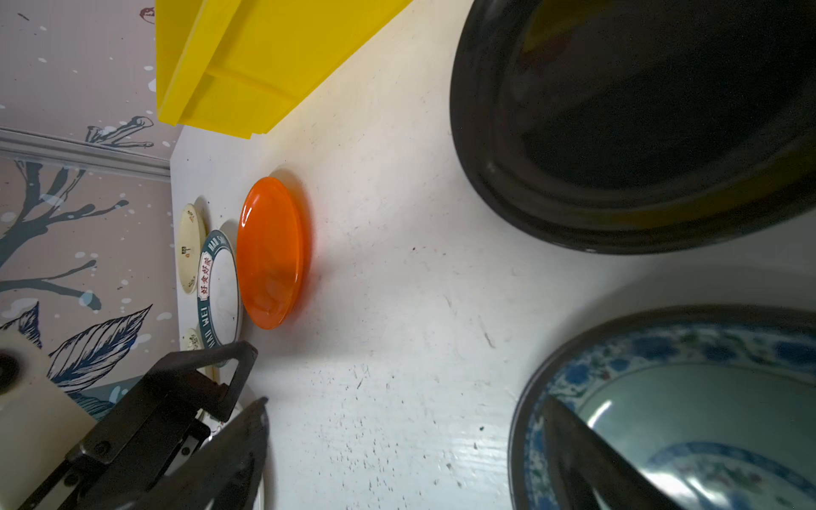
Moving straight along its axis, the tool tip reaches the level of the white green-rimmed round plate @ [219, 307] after 29 cm.
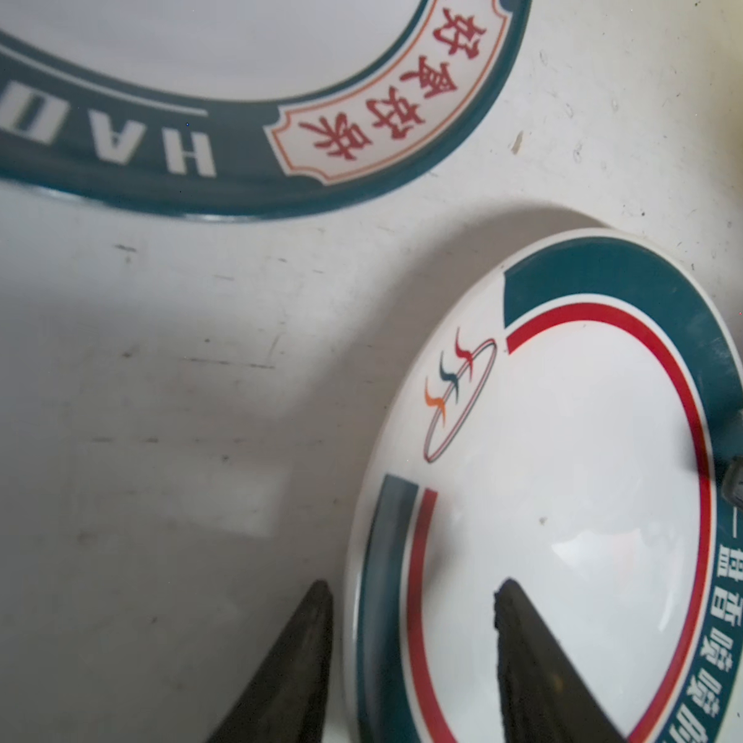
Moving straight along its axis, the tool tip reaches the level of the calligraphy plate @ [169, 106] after 3 cm.
